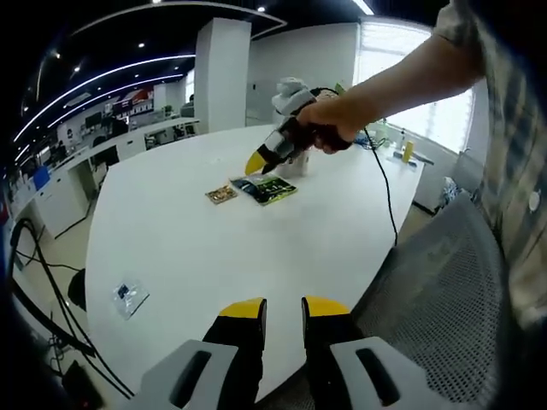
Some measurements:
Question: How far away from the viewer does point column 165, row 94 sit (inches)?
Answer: 169 inches.

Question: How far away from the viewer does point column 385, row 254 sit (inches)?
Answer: 11 inches.

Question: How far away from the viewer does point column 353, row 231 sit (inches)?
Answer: 13 inches.

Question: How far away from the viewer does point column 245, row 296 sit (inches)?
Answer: 8 inches.

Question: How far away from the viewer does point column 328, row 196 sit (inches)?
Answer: 17 inches.

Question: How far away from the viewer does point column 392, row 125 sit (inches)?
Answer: 68 inches.

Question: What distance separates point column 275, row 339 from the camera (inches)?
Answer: 7 inches.

